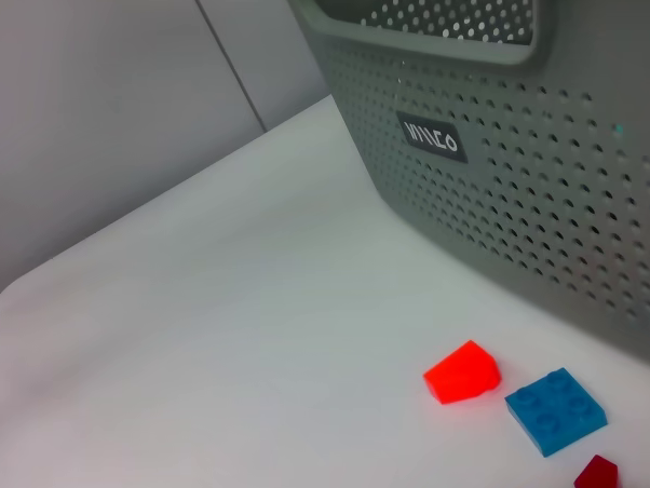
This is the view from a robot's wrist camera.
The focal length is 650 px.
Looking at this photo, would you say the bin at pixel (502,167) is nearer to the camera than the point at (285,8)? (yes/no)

Yes.

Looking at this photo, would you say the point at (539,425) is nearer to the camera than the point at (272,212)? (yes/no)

Yes.

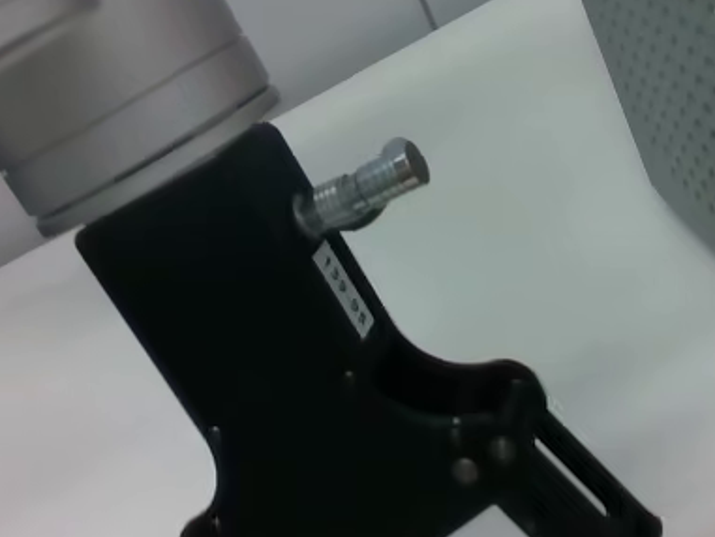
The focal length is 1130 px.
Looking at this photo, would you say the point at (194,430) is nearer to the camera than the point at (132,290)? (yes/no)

No.

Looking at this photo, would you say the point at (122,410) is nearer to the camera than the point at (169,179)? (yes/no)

No.

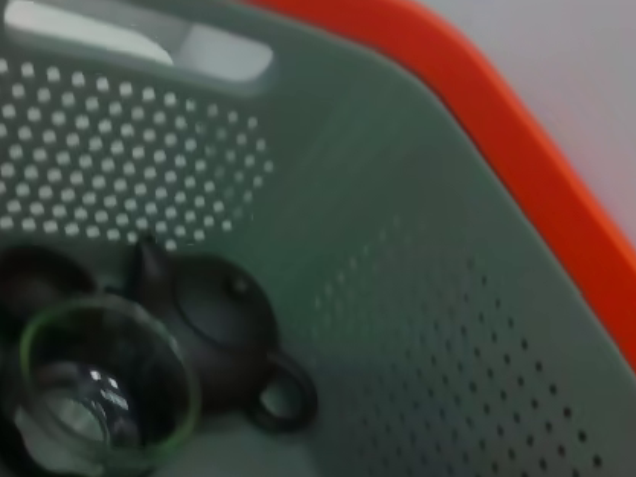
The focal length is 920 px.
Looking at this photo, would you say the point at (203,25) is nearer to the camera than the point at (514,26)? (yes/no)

Yes.

